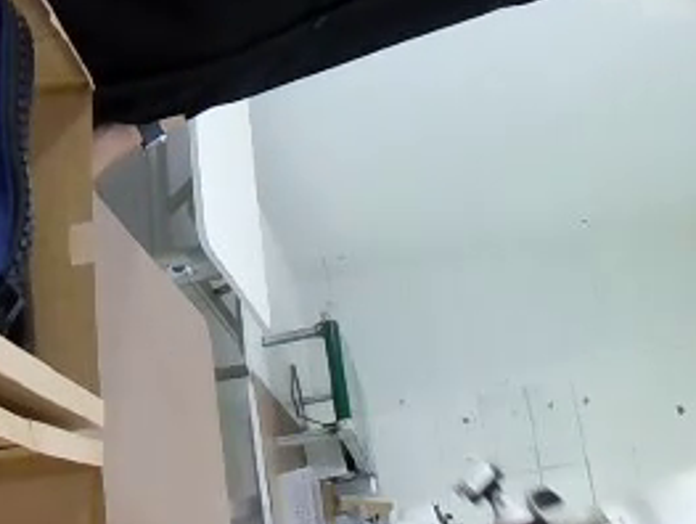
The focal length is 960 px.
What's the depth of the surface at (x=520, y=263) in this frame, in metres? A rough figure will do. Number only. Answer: 4.1
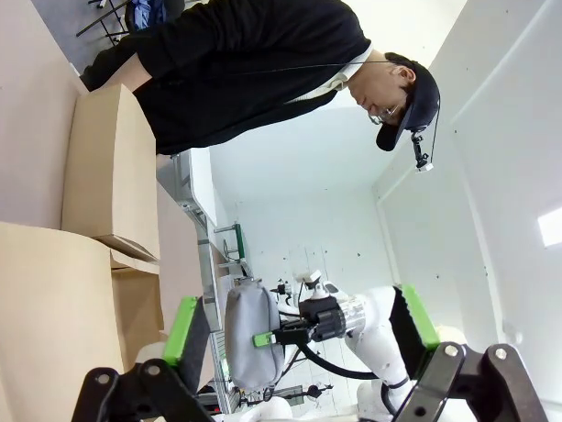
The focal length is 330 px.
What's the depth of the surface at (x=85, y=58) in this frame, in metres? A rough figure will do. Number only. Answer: 1.7
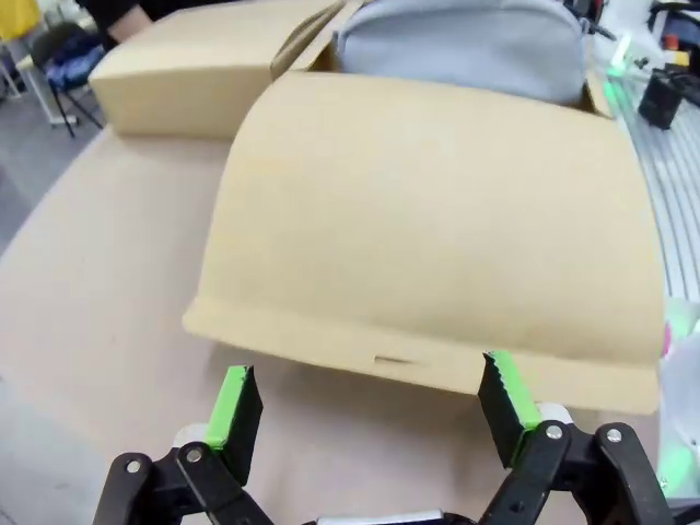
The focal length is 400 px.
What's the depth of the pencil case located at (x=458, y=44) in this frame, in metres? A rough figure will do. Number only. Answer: 0.3
